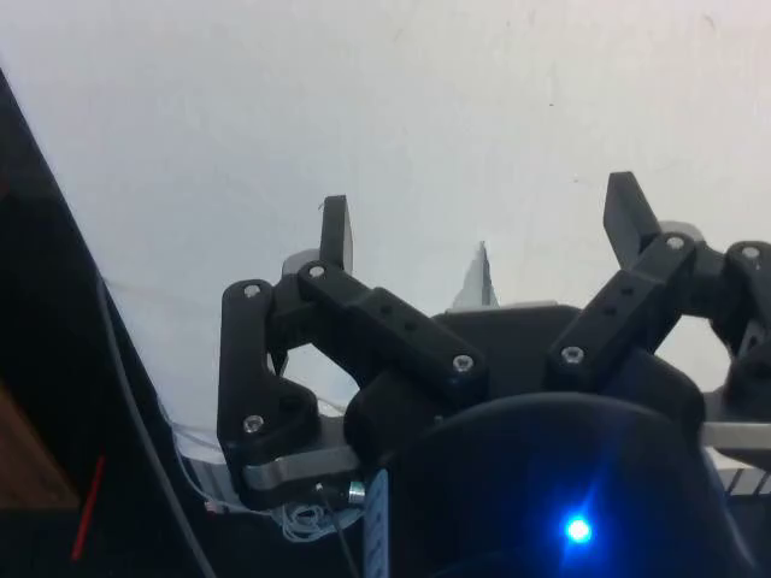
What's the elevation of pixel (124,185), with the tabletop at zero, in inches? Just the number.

0.0

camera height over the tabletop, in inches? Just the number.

20.6

